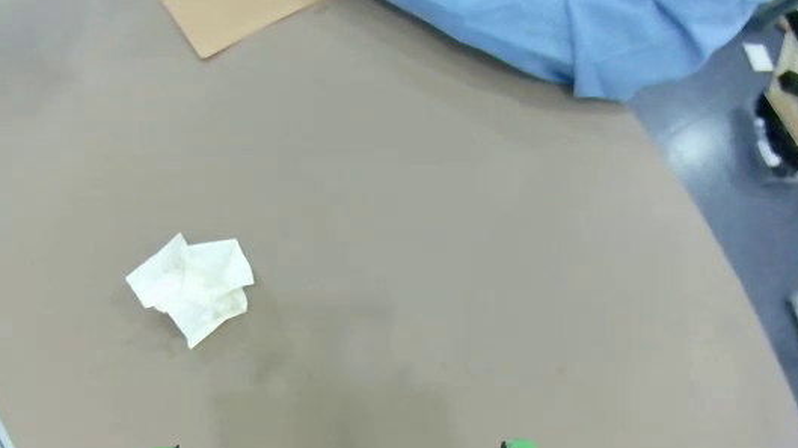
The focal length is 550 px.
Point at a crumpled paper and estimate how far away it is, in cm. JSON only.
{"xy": [195, 288], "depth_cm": 36.9}
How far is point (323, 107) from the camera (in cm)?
41.5
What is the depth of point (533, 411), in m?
0.392
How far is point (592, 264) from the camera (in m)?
0.408
